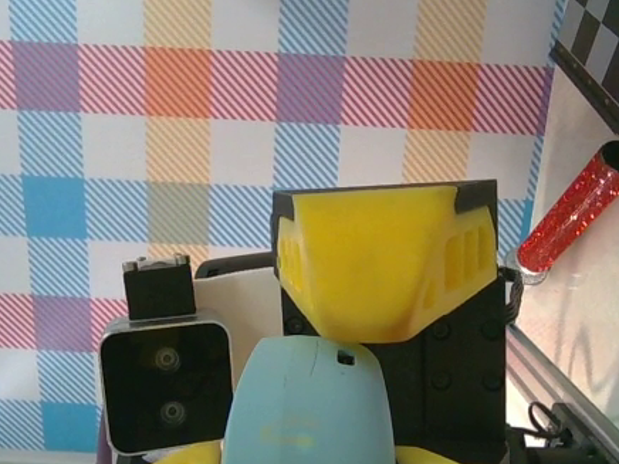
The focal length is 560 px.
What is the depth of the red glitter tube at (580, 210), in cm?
52.0
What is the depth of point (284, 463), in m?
0.077
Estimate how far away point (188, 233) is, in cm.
78.6
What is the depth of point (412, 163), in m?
0.755
